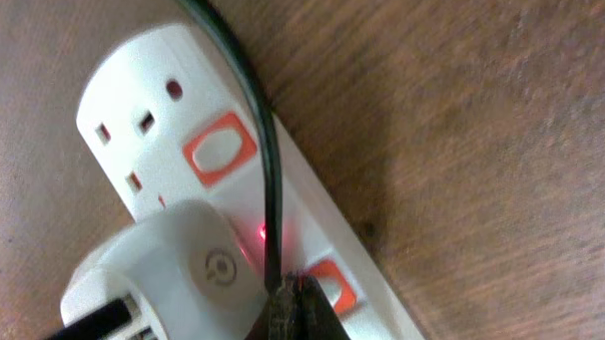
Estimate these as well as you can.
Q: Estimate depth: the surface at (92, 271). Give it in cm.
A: 9 cm
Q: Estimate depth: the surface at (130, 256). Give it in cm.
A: 8 cm
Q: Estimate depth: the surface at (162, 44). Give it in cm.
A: 10 cm
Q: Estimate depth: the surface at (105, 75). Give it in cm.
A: 12 cm
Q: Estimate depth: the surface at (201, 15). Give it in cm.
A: 12 cm
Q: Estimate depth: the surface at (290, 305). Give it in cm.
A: 7 cm
